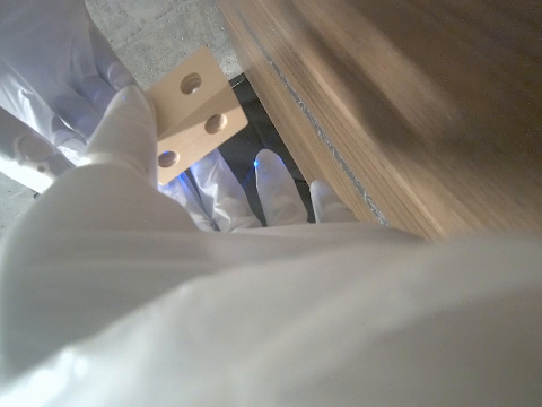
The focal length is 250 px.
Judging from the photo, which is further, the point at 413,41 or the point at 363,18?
the point at 363,18

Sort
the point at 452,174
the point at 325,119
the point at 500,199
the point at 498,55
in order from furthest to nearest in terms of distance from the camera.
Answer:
the point at 325,119 > the point at 452,174 > the point at 500,199 > the point at 498,55

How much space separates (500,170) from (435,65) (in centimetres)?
5.2

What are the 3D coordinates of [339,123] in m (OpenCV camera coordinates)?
(0.066, -0.073, 0.265)

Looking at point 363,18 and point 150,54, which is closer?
point 363,18

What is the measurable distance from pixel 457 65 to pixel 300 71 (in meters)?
0.21

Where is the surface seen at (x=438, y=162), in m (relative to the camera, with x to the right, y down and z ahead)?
(0.093, -0.021, 0.156)

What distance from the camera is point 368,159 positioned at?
240 millimetres

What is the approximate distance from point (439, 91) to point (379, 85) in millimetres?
48

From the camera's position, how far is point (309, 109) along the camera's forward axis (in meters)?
0.34

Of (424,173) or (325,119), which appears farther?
(325,119)

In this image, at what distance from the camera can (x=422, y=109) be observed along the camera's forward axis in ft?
0.49

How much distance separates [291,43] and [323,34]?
0.286 feet

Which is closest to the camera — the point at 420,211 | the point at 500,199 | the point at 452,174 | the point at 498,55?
the point at 498,55

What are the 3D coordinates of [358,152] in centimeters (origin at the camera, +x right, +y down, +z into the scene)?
(8.1, -4.5, 25.3)

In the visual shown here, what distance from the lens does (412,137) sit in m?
0.17

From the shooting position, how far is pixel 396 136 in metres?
0.18

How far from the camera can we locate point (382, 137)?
0.660 feet

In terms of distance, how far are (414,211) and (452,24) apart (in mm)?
122

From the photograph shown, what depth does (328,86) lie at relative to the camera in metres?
0.25

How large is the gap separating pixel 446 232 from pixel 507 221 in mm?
49

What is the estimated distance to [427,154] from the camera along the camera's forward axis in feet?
0.53

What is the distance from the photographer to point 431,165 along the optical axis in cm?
16.4
